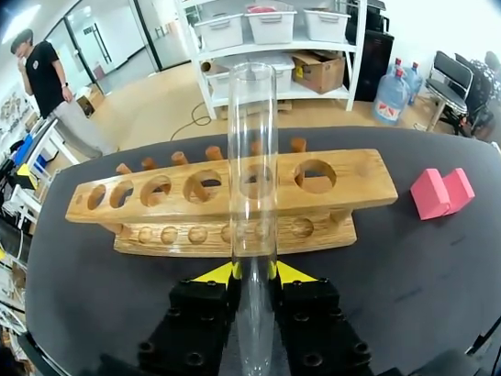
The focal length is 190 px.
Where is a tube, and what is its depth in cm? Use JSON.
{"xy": [252, 135], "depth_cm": 8.5}
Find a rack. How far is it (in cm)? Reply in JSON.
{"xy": [195, 50], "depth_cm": 96.6}
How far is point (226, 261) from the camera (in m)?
0.162
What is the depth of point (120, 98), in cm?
224.6
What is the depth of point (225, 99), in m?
1.363
